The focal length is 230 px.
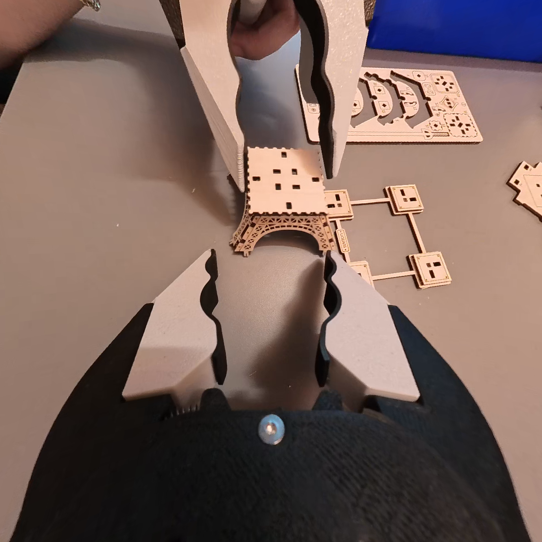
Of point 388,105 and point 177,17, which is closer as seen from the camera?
point 177,17

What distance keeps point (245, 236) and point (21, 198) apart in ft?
0.497

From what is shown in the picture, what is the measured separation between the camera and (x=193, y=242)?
0.508 feet

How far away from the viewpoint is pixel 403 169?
19.3 cm

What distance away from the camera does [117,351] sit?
0.232ft

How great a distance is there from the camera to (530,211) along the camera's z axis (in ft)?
0.635

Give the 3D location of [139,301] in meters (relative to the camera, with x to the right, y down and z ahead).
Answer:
(-0.081, 0.019, 0.140)

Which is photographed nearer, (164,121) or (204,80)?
(204,80)

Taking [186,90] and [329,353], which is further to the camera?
[186,90]

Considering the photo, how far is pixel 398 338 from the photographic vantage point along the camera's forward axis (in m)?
0.075

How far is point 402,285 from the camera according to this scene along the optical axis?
0.162m

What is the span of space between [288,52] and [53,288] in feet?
0.912

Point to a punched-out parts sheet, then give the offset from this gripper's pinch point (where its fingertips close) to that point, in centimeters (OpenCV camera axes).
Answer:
(425, 111), offset (14.7, -13.7, 6.3)

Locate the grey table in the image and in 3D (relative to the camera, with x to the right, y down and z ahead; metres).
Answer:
[88, 176], at (-0.129, -0.067, 0.160)

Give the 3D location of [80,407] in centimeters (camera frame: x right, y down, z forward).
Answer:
(-4.8, 3.4, 5.7)

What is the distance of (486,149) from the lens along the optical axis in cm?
21.0

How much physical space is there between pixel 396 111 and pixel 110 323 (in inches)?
11.35

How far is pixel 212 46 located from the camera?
98 millimetres

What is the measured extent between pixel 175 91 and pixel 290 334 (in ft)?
0.710
